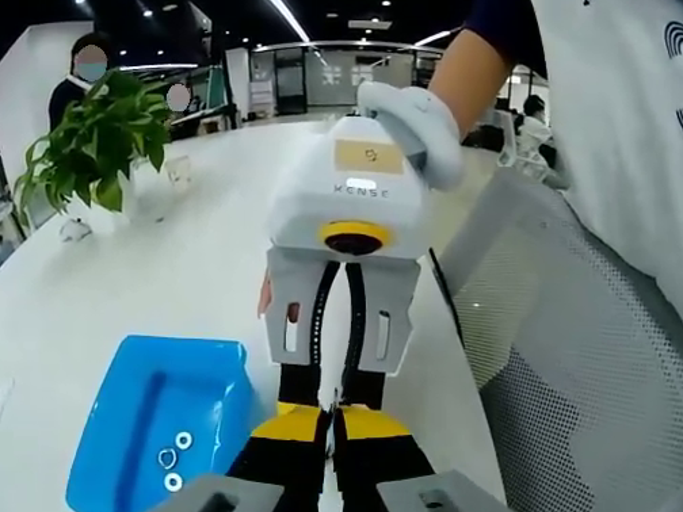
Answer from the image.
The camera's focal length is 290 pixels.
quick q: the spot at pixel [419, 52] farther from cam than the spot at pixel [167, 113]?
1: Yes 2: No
1

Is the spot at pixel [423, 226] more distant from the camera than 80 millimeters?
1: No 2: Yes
2

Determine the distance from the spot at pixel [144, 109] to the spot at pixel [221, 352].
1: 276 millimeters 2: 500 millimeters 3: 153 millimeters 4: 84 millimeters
2

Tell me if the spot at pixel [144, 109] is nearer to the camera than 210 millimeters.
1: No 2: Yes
1

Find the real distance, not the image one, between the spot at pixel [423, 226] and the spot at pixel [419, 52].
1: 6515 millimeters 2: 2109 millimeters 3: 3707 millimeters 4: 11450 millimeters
1

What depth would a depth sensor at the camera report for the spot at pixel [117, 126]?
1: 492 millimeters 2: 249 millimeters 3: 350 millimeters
3

